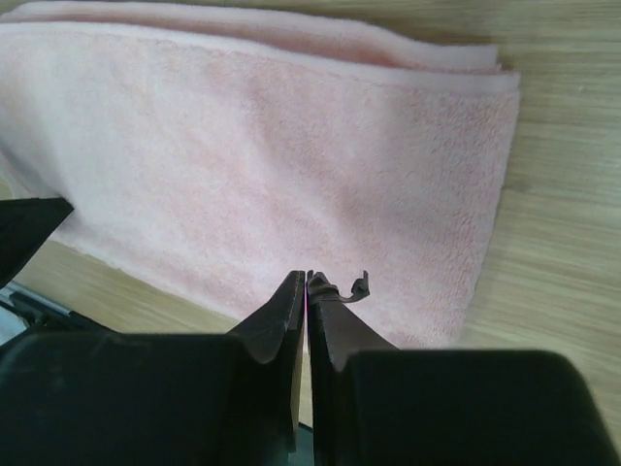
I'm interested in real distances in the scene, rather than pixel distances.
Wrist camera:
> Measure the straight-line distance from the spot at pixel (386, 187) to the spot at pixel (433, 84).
The distance is about 4.9 centimetres.
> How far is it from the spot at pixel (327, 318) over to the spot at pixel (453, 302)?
I'd say 12.2 centimetres.
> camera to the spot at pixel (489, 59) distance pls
Maybe 14.0 centimetres.
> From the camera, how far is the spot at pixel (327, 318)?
Somewhere near 9.5 centimetres.
